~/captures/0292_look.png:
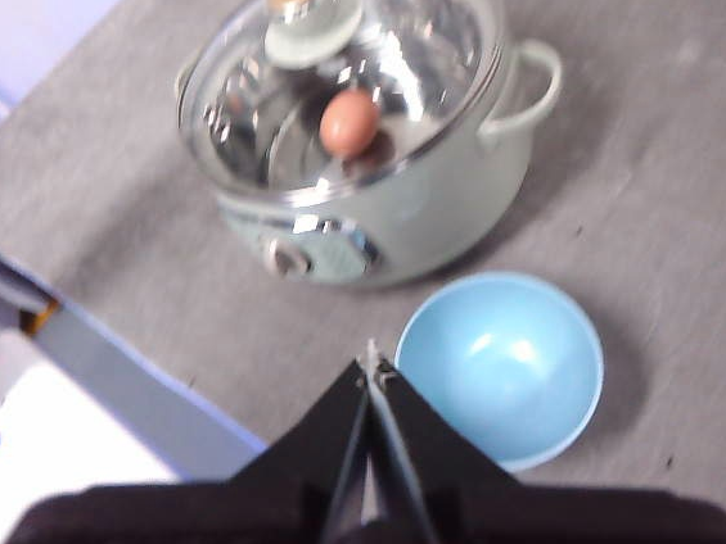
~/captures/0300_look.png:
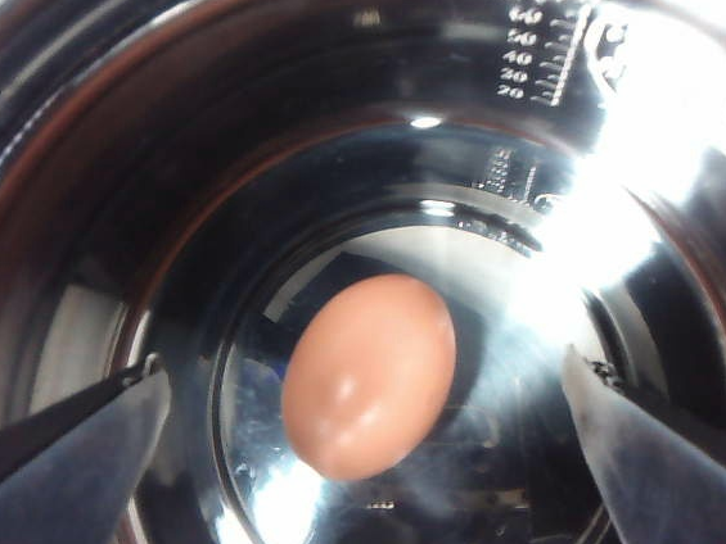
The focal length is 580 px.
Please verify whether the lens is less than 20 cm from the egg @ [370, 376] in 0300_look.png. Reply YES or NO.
YES
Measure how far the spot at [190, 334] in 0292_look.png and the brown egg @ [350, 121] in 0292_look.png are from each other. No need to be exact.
distance from the spot at [190, 334] in 0292_look.png to the brown egg @ [350, 121] in 0292_look.png is roughly 23 cm
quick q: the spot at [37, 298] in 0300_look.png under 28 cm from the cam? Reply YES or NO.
YES
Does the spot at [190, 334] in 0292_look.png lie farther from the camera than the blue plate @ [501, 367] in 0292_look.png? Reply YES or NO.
YES
